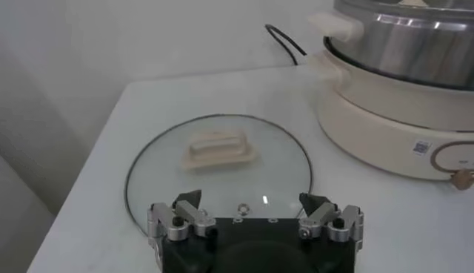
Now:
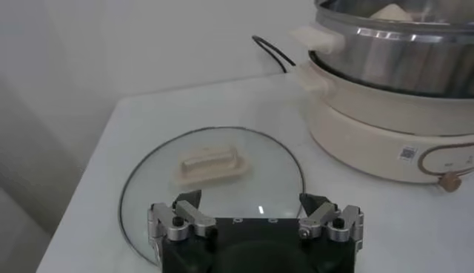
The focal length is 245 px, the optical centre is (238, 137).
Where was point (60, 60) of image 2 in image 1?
[71, 40]
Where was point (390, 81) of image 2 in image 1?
[409, 71]
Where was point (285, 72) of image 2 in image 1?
[296, 64]
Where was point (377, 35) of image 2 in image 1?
[398, 23]
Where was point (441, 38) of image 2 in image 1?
[465, 26]
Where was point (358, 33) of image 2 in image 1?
[378, 20]
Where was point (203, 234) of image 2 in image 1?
on the gripper
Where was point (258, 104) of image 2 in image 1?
[267, 95]
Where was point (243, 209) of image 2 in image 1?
[248, 197]
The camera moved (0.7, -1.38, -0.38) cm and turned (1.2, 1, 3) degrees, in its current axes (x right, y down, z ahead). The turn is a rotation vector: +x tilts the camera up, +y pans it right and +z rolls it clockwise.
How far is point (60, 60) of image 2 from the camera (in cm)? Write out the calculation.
In image 1: (71, 40)
Lens distortion: small
With the camera's turn undone = (71, 40) rotated by (-1.2, -1, -3) degrees = (61, 54)
Shift in y = 54 - 60 = -6 px, too small to triangulate
Estimated depth ≈ 55.8 cm
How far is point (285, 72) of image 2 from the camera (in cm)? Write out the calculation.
In image 1: (296, 64)
Lens distortion: small
With the camera's turn undone = (296, 64) rotated by (-1.2, -1, -3) degrees = (287, 67)
Shift in y = 67 - 72 = -5 px, too small to triangulate
Estimated depth ≈ 69.5 cm
